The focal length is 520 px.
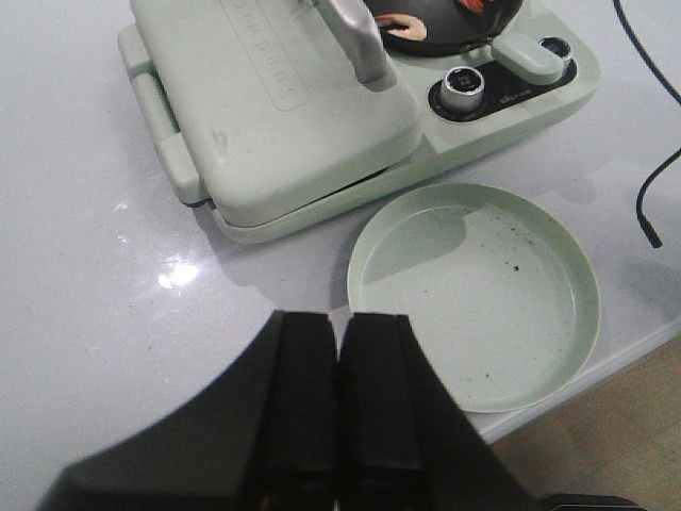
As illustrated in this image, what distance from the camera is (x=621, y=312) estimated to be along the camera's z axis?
0.398m

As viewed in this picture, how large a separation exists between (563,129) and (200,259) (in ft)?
1.144

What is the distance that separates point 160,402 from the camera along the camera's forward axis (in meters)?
0.374

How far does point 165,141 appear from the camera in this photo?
38.8 centimetres

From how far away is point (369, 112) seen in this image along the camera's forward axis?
36.9cm

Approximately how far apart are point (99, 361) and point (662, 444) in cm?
112.2

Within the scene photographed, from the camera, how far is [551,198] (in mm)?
451

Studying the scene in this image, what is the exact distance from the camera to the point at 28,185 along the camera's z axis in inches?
18.63

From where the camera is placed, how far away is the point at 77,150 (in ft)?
1.617

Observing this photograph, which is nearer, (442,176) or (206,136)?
(206,136)

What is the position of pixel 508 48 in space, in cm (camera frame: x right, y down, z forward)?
(13.0, -14.3, 40.8)

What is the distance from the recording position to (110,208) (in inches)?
18.07

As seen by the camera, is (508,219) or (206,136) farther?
(508,219)

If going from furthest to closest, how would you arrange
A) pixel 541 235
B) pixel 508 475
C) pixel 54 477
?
pixel 541 235, pixel 54 477, pixel 508 475

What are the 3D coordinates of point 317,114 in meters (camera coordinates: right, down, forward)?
(-0.017, -0.084, 0.372)

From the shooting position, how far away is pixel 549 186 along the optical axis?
458 millimetres

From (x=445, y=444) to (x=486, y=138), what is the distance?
37.3cm

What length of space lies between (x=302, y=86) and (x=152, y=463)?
0.346 m

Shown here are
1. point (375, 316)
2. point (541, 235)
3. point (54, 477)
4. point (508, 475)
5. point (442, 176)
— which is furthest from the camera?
point (442, 176)

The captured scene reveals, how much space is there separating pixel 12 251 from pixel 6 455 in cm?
16.5

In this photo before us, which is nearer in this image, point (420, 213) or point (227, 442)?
point (227, 442)

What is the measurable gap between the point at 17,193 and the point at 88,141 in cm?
7.7

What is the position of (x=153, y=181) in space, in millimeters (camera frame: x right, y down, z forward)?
(-169, -45, 473)
